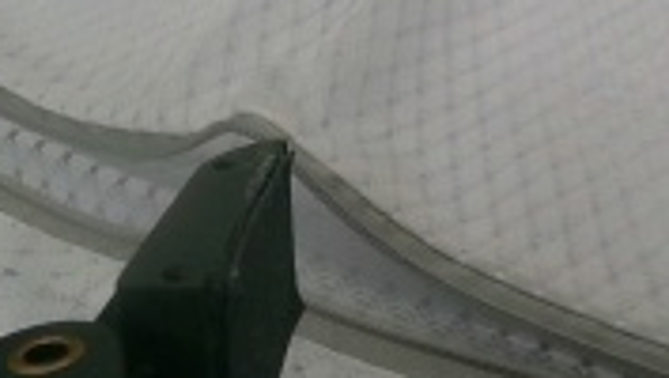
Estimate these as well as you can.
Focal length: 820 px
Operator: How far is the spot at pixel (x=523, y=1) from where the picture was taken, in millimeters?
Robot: approximately 176 millimeters
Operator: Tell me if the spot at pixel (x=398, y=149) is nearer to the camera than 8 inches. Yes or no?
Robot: yes
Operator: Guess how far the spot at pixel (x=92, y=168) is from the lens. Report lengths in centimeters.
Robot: approximately 16.3 centimeters
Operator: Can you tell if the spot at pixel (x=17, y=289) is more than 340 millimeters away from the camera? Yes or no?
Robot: no
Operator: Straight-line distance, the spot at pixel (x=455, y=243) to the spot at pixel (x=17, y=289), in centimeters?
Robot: approximately 7.6 centimeters
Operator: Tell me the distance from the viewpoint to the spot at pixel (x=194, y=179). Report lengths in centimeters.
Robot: approximately 9.7 centimeters
